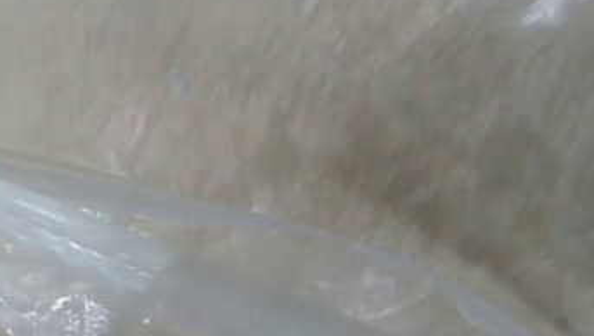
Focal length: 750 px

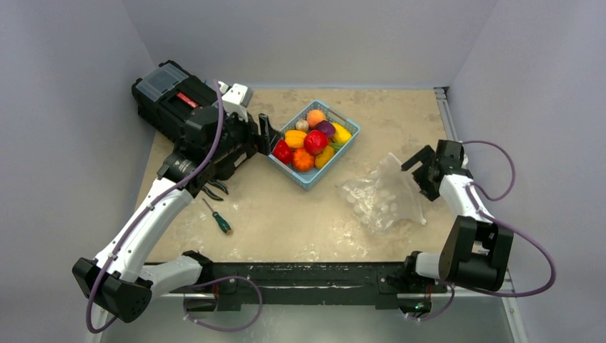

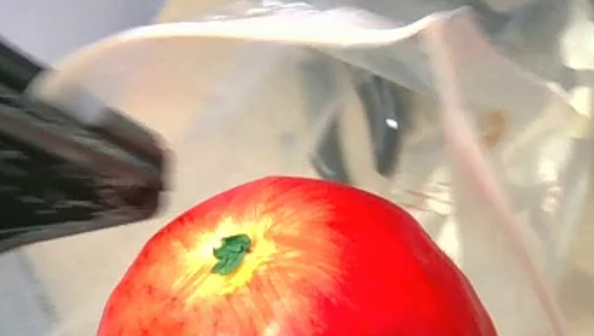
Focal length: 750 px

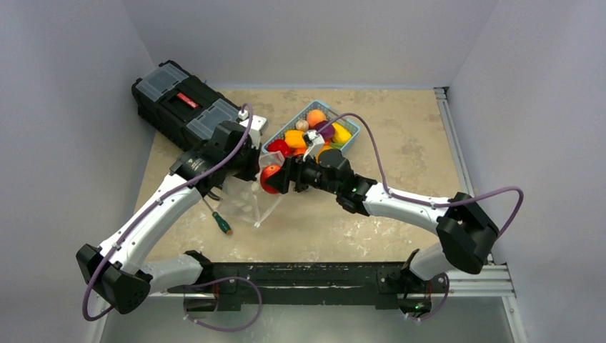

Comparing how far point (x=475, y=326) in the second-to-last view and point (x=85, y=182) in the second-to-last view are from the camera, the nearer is point (x=475, y=326) in the second-to-last view.
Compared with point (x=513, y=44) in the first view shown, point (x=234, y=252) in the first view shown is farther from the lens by 4.5 cm.
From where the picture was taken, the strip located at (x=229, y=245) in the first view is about 21.8 cm away.
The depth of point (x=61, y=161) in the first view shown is 23.7 cm.
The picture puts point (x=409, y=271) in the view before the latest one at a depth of 12.6 cm.
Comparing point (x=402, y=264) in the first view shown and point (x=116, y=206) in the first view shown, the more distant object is point (x=116, y=206) in the first view shown.
